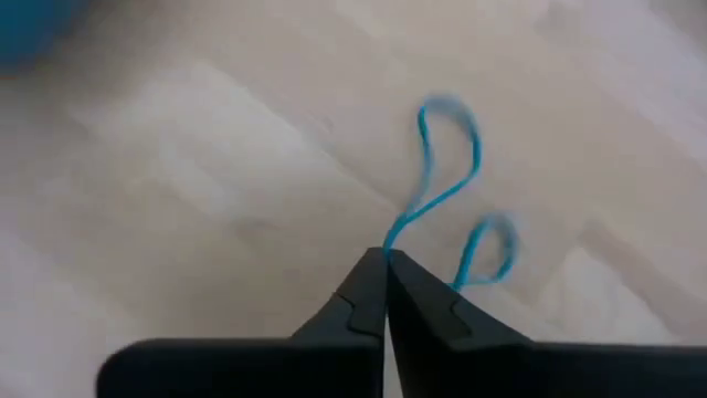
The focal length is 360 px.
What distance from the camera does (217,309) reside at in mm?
131

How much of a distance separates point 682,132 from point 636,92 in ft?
0.086

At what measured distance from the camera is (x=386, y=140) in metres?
0.135

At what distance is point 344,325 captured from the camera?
0.061 metres

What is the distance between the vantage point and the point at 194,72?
5.04 inches

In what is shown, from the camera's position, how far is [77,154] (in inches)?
4.91

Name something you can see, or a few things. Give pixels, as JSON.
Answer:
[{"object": "thin blue rubber band", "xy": [447, 144]}]

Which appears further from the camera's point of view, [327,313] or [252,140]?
[252,140]

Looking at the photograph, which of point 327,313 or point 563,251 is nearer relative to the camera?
point 327,313

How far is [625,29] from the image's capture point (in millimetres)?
144

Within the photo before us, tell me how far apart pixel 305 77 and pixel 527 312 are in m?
0.126

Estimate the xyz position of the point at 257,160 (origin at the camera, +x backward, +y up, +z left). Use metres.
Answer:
(-0.131, 0.015, 0.036)

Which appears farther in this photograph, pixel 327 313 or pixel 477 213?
pixel 477 213

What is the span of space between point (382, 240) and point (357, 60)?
6.8cm

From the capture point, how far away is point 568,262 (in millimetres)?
144

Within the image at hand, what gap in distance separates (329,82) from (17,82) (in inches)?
4.23

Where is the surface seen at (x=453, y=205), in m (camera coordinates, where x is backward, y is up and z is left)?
(-0.138, -0.001, -0.038)

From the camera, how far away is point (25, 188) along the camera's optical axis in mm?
123
